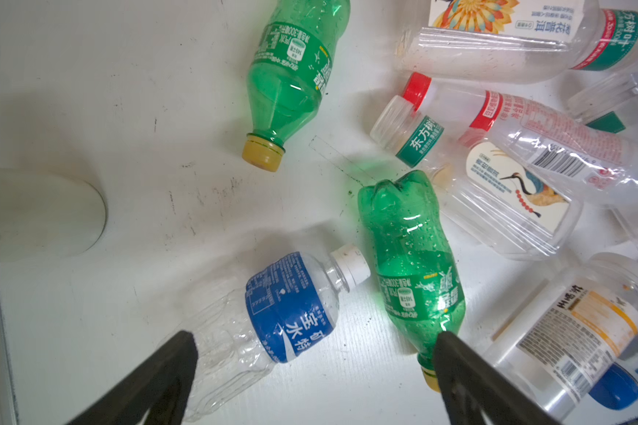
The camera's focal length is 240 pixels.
Q1. gripper needs to line up with the yellow cap @ (264, 152) — move left or right?
A1. Left.

Q2. Along the horizontal axis, is the green yellow-capped plastic bottle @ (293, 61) left of the end effector?
A2. Yes.

Q3. camera frame: the location of the white cap @ (349, 259) relative to the green yellow-capped plastic bottle @ (293, 61), as left/right, up/down, forward/back distances?
A3. Right 42 millimetres; down 134 millimetres; forward 13 millimetres.

Q4. Image-space vertical direction needed to move the yellow cap @ (264, 152) onto the white cap @ (349, 259): up or down?
A4. Down.

